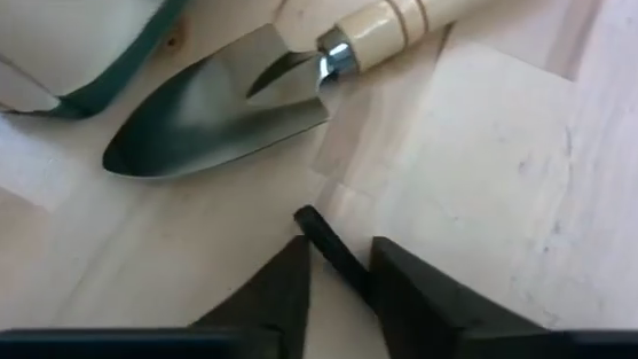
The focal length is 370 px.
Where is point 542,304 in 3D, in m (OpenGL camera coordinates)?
(0.062, -0.035, -0.104)

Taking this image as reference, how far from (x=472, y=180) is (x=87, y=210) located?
0.111 metres

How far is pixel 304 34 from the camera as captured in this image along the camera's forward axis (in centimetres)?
11.7

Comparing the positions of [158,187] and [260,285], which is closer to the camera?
[260,285]

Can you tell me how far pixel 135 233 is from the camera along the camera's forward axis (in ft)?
0.334

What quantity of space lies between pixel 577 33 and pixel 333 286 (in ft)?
0.367

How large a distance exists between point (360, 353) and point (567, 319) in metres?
0.059

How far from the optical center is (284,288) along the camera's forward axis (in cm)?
7.1

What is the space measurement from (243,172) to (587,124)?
106 mm

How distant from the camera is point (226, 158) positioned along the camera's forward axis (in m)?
0.106

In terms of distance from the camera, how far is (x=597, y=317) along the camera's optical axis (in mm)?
104

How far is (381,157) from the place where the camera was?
0.110m

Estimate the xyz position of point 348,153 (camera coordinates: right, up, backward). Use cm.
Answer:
(0.9, 0.8, -11.0)

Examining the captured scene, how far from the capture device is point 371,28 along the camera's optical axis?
108 mm

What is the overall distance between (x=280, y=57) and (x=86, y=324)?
9.3cm

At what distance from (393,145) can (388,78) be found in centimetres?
2.1

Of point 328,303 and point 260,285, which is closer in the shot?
point 260,285

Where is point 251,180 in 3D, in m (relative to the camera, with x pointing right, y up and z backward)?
(-0.020, 0.000, -0.107)

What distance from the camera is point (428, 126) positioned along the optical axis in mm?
113

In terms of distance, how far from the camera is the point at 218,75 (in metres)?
0.112
